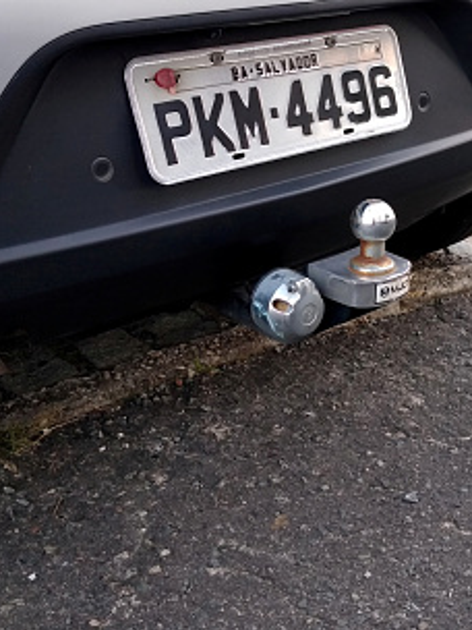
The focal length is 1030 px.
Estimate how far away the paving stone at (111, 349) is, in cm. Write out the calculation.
Opposite edges: (83, 358), (138, 339)
Physical size ≈ 13.6 cm
Size in pixels = sqrt((138 - 83)^2 + (358 - 339)^2) = 58 px
Distance from the camera = focal length * physical size / size in pixels = 1030 * 13.6 / 58 = 241.5 cm
